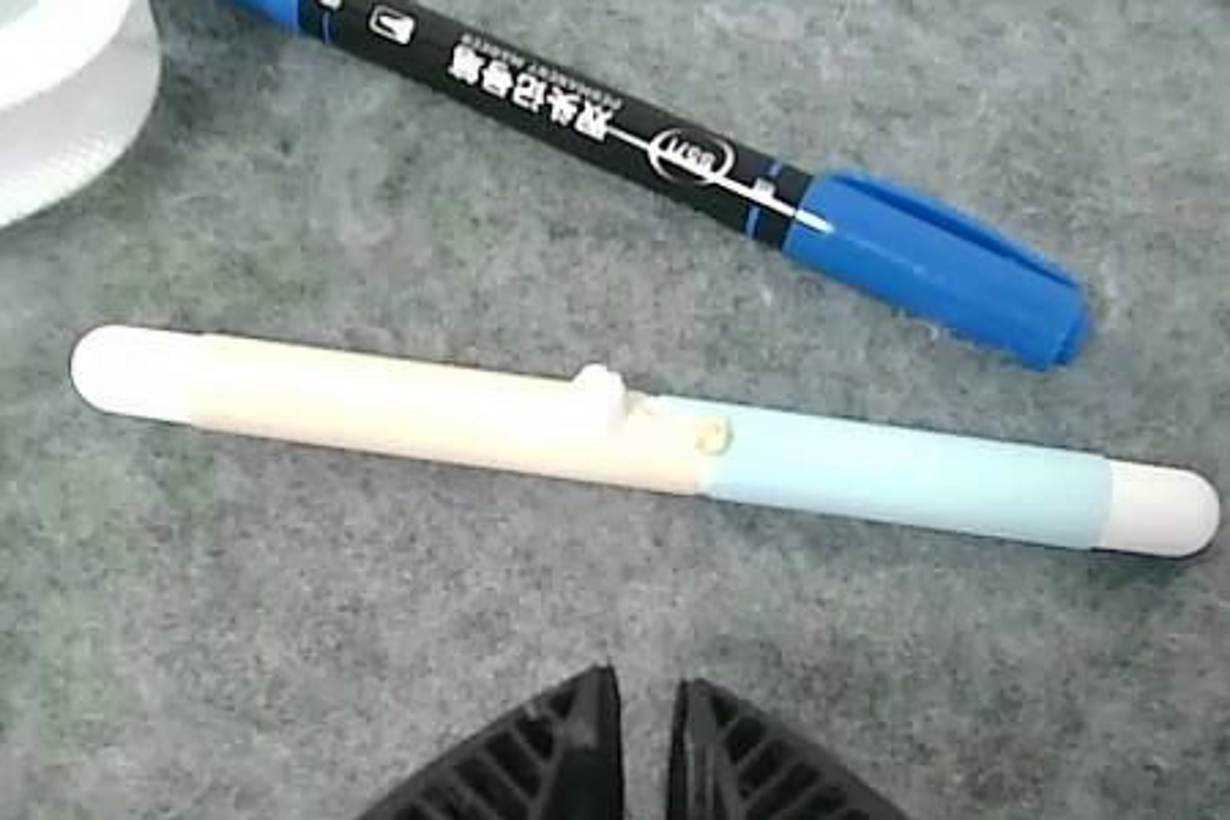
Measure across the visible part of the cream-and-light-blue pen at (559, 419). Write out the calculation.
Actual size ≈ 14.4 cm
Edges: (75, 353), (1218, 509)
Apparent size = √((1218 − 75)² + (509 − 353)²) = 1154 px
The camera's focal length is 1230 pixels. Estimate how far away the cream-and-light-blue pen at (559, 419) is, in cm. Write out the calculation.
Depth = focal length × actual size ÷ apparent size = 1230 × 14.4 ÷ 1154 = 15.3 cm
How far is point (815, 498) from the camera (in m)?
0.15
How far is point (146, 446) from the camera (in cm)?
15.8
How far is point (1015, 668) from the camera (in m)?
0.15
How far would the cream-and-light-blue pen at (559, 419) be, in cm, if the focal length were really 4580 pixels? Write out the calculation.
Depth = focal length × actual size ÷ apparent size = 4580 × 14.4 ÷ 1154 = 57.2 cm
